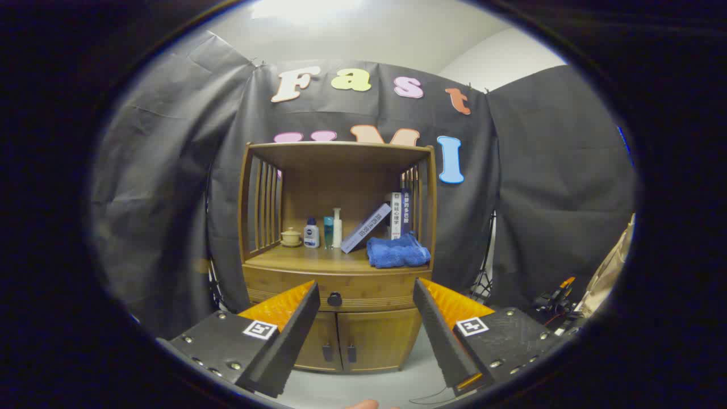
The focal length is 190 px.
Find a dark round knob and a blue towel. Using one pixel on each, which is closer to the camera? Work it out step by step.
Dark round knob: at (334, 299), depth ≈ 40.9 cm
Blue towel: at (400, 251), depth ≈ 48.9 cm
Depths: 40.9 < 48.9
Closer: dark round knob
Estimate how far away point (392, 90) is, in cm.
90.1
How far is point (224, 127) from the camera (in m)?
0.68
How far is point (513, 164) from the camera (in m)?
0.92
